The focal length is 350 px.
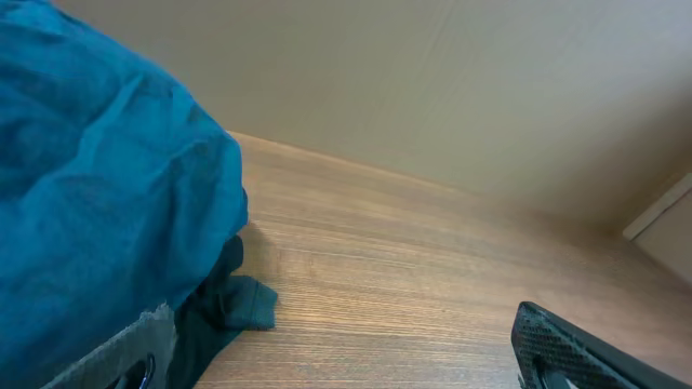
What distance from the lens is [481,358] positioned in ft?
1.159

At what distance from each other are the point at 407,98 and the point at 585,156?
1.480 feet

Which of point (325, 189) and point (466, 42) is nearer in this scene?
point (325, 189)

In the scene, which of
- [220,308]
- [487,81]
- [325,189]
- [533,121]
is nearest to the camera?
[220,308]

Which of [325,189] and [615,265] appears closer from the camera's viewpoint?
[325,189]

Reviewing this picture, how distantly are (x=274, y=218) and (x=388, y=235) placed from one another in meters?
0.162

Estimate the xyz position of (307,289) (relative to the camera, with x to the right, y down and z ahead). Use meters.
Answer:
(-0.039, 0.093, 0.347)

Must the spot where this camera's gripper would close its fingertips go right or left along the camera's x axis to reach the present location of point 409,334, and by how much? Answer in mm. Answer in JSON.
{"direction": "right", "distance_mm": 62}

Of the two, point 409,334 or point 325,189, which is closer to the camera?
point 409,334

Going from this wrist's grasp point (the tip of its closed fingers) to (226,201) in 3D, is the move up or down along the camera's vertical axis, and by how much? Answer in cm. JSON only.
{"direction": "up", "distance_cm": 2.9}

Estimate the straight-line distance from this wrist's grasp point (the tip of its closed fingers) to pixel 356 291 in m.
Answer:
0.283

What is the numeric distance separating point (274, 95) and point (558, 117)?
0.552 metres

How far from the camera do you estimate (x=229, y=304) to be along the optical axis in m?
0.274

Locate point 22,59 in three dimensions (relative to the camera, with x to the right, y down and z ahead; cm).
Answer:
(-15.9, -6.6, 17.0)

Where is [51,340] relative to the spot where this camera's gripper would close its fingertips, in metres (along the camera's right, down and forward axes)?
(-0.109, 0.020, 0.034)

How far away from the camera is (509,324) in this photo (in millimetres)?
417

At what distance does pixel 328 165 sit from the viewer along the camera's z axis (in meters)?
0.606

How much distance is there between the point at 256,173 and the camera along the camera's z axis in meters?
0.497

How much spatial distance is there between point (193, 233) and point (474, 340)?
1.011ft

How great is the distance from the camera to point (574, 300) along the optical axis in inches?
20.66

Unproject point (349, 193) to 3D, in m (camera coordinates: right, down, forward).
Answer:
(0.004, -0.002, 0.551)

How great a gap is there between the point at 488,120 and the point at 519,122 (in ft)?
0.227

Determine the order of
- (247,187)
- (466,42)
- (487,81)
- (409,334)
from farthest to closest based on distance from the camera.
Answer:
(487,81), (466,42), (247,187), (409,334)

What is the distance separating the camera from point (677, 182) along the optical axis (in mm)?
857

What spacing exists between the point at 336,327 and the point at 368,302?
5.4cm

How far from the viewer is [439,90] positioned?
61.4 cm

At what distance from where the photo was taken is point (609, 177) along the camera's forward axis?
2.663ft
